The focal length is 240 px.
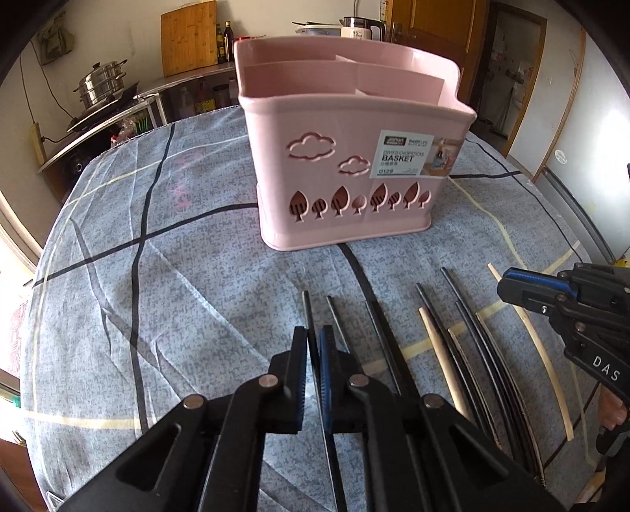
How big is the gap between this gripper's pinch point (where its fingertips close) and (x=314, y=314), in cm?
1.6

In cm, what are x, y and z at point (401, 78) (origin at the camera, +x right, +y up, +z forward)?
(6.1, 13.0, 11.7)

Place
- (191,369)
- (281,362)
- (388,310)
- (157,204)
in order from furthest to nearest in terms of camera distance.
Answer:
1. (157,204)
2. (388,310)
3. (191,369)
4. (281,362)

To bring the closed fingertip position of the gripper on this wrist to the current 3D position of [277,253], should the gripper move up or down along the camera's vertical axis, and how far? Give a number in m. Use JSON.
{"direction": "up", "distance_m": 0.047}

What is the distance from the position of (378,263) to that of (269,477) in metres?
0.151

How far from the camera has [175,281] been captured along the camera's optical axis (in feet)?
0.502

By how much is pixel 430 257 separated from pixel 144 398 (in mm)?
223

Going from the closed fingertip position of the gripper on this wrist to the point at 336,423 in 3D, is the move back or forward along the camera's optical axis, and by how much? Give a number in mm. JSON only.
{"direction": "back", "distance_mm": 65}

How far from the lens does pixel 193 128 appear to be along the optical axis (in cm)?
30.4

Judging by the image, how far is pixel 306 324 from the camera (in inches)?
5.47

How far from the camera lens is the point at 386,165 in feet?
0.432

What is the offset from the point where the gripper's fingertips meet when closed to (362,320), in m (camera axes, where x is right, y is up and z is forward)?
(0.031, 0.004, 0.013)

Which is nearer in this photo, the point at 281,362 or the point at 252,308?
the point at 281,362

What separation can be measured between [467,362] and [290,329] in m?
0.117

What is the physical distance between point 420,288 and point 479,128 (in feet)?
11.642

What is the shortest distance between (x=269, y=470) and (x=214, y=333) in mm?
86

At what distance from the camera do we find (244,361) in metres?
0.126

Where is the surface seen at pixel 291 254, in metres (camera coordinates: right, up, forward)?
(-0.014, 0.012, 0.170)

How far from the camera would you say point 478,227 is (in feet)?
0.623

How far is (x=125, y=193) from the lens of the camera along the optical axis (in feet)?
0.708

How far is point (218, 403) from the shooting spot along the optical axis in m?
0.069

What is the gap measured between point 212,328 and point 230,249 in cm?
6.1

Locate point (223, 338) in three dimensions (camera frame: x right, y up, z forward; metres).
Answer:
(-0.052, -0.040, 0.133)

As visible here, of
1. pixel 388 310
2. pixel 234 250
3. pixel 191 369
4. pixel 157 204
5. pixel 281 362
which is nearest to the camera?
pixel 281 362

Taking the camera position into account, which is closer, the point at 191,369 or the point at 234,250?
the point at 191,369

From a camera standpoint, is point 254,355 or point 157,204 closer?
point 254,355

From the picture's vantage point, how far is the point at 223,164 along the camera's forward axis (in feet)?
0.762
